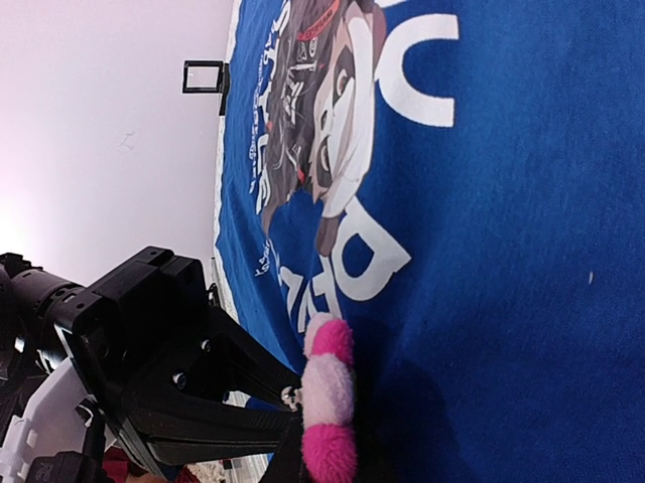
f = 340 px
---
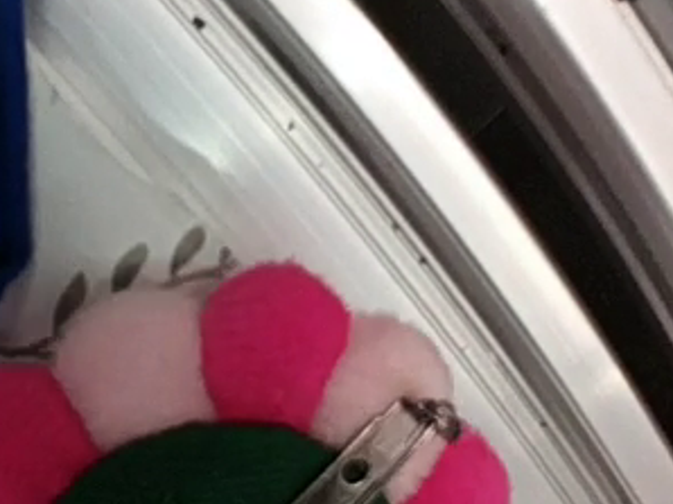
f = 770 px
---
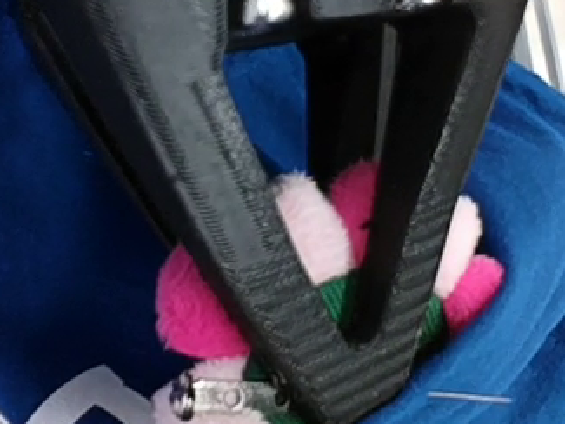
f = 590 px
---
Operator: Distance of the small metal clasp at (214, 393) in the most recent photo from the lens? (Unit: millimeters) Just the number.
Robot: 76
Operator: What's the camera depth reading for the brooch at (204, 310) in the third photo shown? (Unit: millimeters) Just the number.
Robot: 76
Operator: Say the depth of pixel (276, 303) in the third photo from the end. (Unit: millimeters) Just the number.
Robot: 207
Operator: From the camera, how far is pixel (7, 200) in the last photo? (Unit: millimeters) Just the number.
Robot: 139
